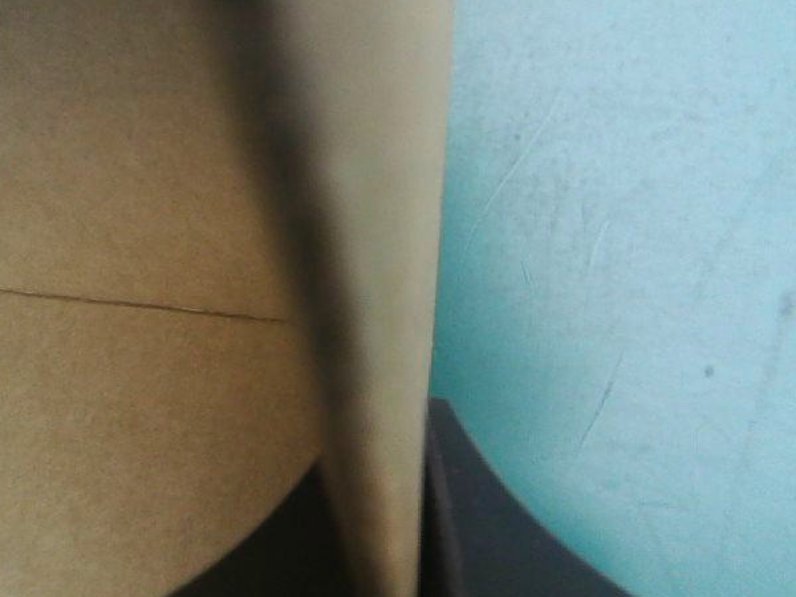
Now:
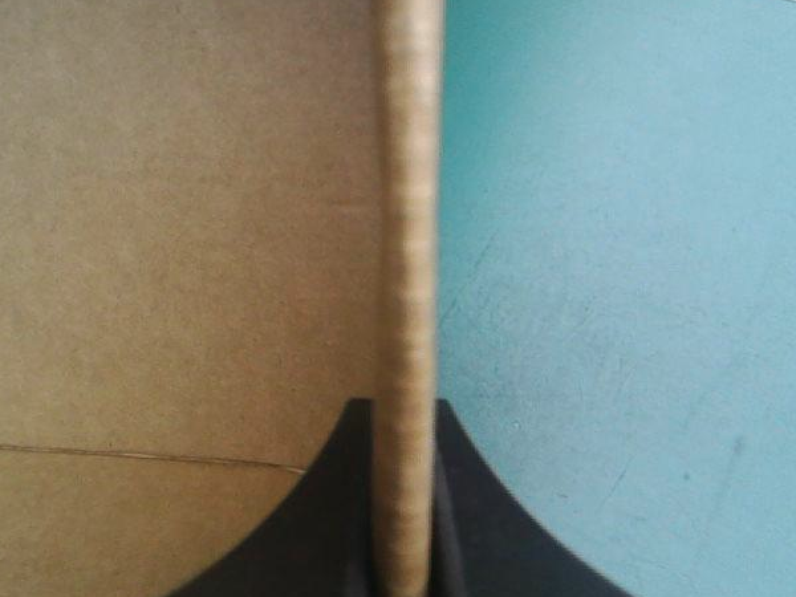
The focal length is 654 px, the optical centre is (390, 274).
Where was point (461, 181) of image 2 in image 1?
out of view
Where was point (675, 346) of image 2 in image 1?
[670, 166]
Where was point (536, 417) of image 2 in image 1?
[469, 330]
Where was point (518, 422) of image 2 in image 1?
[443, 344]
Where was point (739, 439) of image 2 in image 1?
[786, 295]
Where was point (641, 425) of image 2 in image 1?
[629, 307]
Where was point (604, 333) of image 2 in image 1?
[552, 172]
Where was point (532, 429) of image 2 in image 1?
[466, 349]
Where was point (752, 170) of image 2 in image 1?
out of view
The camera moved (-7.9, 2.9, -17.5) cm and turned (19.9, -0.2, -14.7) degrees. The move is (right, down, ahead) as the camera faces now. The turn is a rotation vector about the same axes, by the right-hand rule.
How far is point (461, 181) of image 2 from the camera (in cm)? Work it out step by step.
Same point in image 1: out of view, so can't triangulate
Depth by eye ≈ 49.0 cm
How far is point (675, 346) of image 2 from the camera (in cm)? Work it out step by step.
Same point in image 1: (670, 166)
Lens distortion: small
With the camera's turn undone = (670, 166) rotated by (-19.9, 0.2, 14.7) degrees = (668, 471)
Parallax in y = 471 − 346 = 125 px
Pixels from centre = 471 − 274 = 197 px
Depth = (focal length × move down − pixels from centre × move ahead) ÷ parallax = (654 × 2.9 − 197 × (-17.5)) ÷ 125 = (1896.6 − (-3447.5)) ÷ 125 = 5344.1 ÷ 125 = 42.8 cm
